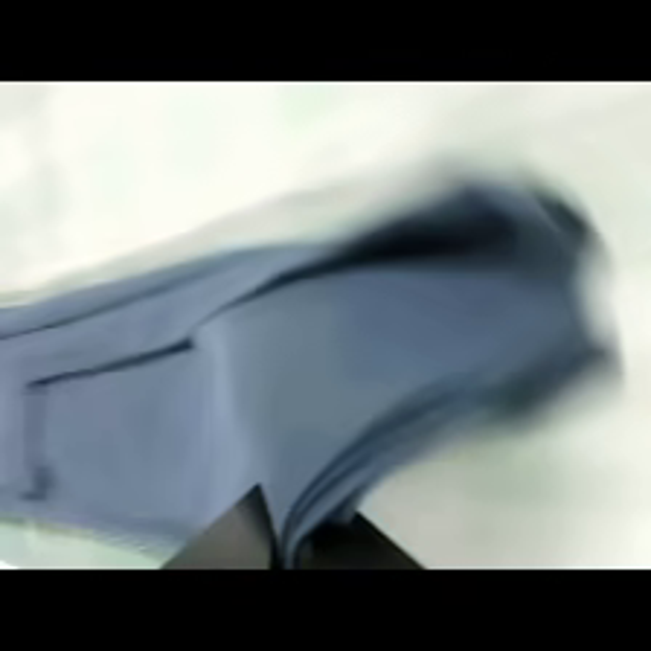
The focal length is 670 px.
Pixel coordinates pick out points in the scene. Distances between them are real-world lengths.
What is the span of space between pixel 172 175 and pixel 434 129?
16.4cm

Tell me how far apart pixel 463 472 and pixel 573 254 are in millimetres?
91

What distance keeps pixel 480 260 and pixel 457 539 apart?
0.11m

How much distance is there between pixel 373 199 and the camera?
28.0cm

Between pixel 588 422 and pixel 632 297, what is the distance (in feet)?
0.14

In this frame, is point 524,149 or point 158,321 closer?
point 524,149

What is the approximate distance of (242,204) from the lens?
0.34m

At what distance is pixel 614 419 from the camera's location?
225 millimetres

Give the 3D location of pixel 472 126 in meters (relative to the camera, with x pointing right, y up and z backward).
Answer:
(0.072, 0.089, -0.252)

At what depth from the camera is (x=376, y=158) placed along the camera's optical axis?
28.2cm

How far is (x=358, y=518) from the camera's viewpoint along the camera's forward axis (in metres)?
0.16

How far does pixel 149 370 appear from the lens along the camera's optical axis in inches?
13.55

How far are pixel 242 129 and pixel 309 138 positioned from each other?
0.04 m

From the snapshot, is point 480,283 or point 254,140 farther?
point 254,140

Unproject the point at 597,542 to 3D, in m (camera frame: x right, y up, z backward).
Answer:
(0.111, -0.064, -0.237)

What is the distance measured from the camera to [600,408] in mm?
224

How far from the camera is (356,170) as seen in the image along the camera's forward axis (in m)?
0.29

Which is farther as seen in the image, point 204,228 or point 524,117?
point 204,228

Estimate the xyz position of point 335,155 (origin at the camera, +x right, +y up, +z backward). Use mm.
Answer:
(24, 92, -296)

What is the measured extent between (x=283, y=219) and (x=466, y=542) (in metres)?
0.17

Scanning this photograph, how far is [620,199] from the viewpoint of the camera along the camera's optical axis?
0.22 metres
